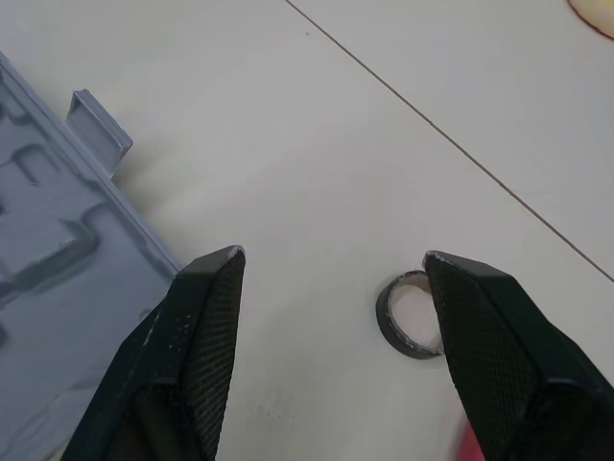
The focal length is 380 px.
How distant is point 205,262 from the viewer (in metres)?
0.084

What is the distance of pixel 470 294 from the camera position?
7.6cm

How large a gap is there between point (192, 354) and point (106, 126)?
0.143m

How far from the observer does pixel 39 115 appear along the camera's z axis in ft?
0.616

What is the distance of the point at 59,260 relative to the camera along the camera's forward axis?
16.3 centimetres

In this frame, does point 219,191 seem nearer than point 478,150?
Yes

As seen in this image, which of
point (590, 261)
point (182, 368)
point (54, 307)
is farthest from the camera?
point (590, 261)

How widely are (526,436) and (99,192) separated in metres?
0.187

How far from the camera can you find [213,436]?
7.0 cm

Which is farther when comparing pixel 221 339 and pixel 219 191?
pixel 219 191

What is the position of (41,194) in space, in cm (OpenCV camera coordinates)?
(-12.4, -1.8, 17.3)

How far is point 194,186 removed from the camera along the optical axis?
0.655 feet

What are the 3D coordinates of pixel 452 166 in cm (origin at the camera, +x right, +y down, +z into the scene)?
(9.9, -4.6, 25.5)

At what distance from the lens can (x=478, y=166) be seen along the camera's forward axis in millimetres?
261

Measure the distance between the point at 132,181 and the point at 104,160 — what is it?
21mm

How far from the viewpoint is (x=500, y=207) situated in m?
0.249

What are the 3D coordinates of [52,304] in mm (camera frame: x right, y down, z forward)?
(-109, 30, 158)

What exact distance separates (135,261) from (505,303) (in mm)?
155

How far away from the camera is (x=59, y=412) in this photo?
0.143 m

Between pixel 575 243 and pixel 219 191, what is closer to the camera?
pixel 219 191

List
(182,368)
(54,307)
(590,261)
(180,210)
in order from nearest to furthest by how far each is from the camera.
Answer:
(182,368) < (54,307) < (180,210) < (590,261)

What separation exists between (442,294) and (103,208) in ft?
0.515
